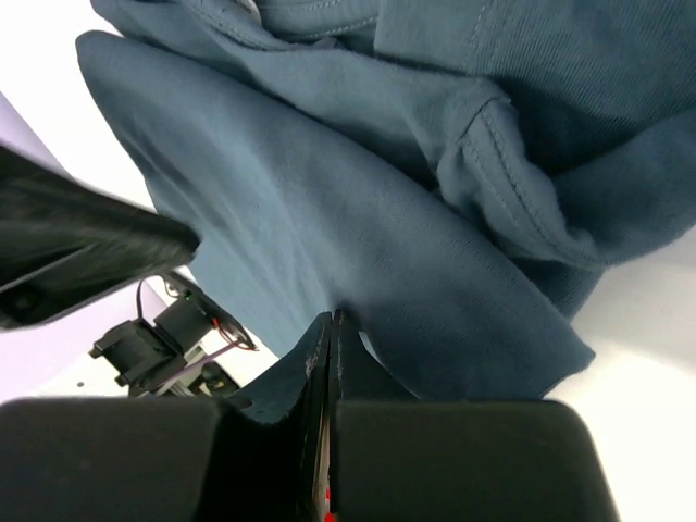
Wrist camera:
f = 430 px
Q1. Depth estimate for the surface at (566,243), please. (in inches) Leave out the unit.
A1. 3.4

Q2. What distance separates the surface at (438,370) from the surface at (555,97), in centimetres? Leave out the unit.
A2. 7.9

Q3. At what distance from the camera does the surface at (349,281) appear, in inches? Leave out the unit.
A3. 5.3

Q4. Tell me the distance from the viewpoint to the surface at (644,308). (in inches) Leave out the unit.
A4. 5.1

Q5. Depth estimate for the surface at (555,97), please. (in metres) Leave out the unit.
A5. 0.097

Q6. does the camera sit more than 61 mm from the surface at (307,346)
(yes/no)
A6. yes

